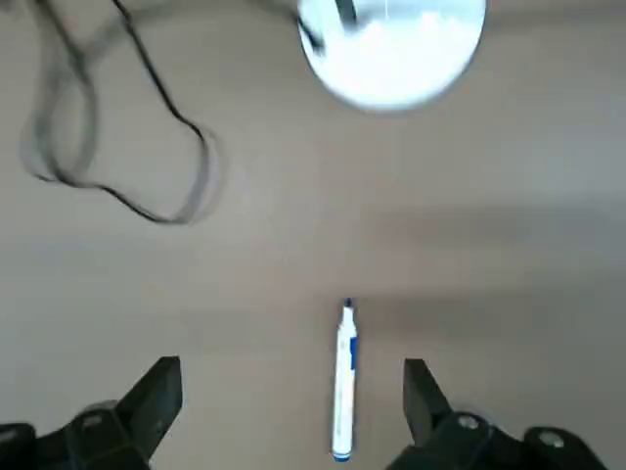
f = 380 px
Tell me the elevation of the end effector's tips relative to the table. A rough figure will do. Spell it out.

eighteen centimetres

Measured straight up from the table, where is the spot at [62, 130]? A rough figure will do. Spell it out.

zero centimetres

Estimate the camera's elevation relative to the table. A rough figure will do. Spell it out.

thirty-three centimetres

